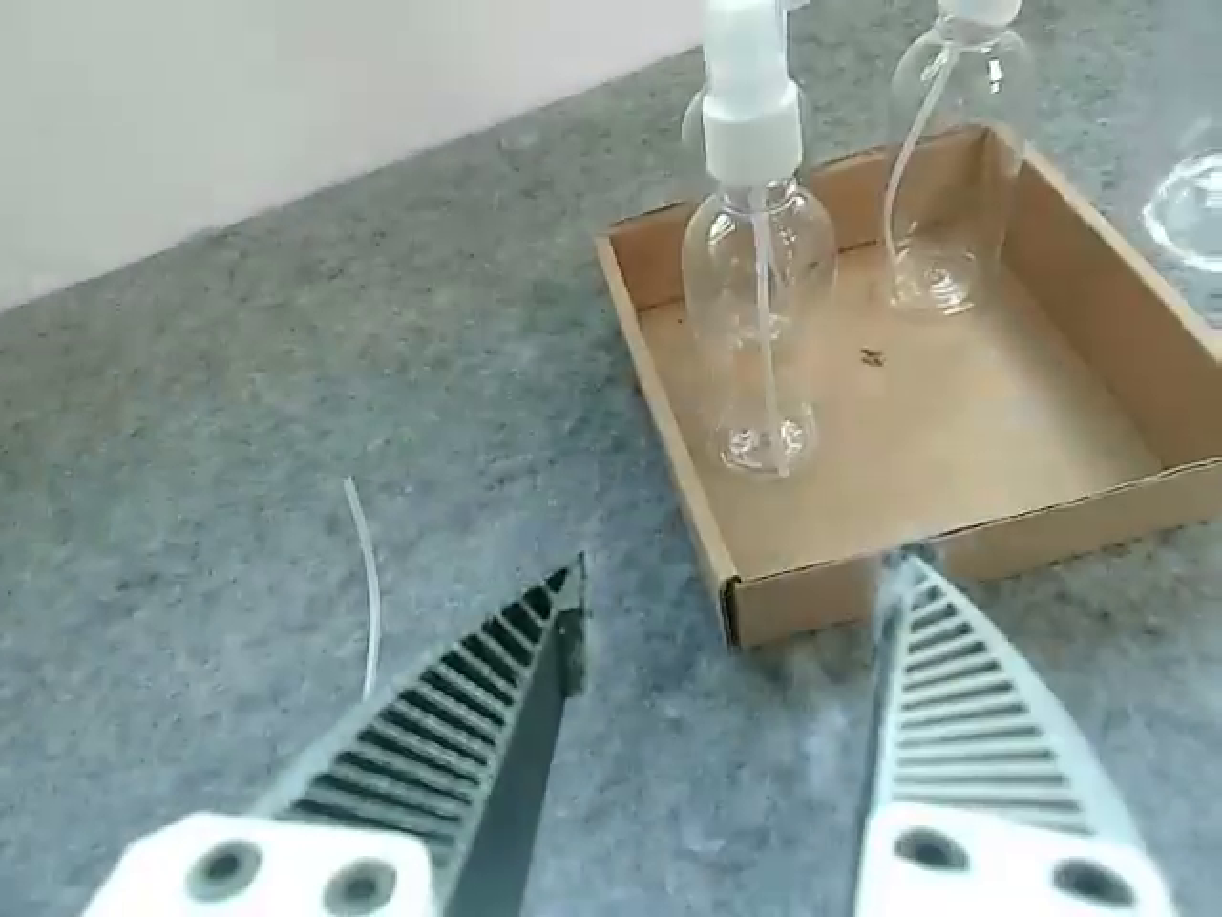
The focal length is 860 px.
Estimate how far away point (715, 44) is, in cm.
18.8
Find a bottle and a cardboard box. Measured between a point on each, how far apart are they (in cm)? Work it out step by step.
Bottle: pixel (757, 239), depth ≈ 21.8 cm
Cardboard box: pixel (1037, 428), depth ≈ 27.6 cm
Difference across the image ≈ 10.9 cm
Depth difference = 27.6 - 21.8 = 5.8 cm
Total distance = √(difference across the image² + depth difference²) = √(10.9² + 5.8²) = 12.3 cm
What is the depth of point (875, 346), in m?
0.31
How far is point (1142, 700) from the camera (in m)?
0.22
